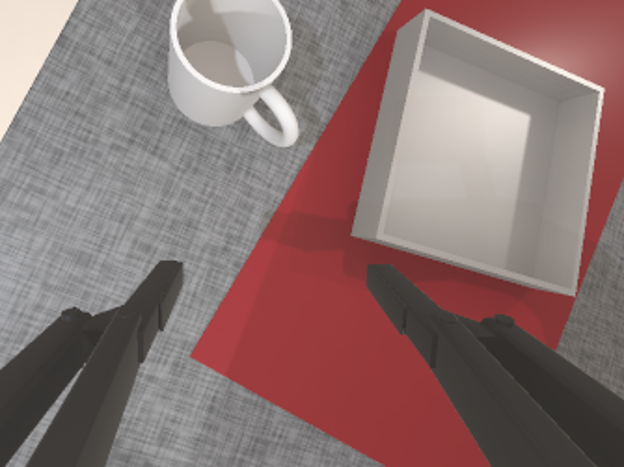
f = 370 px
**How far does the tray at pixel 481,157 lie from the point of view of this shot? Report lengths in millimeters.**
345mm

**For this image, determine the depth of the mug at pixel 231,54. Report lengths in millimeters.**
251mm

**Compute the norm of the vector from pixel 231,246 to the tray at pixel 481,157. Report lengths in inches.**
9.1in

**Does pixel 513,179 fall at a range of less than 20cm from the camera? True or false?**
false

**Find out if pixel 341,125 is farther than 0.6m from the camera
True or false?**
false

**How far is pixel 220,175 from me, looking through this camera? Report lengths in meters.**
0.258m

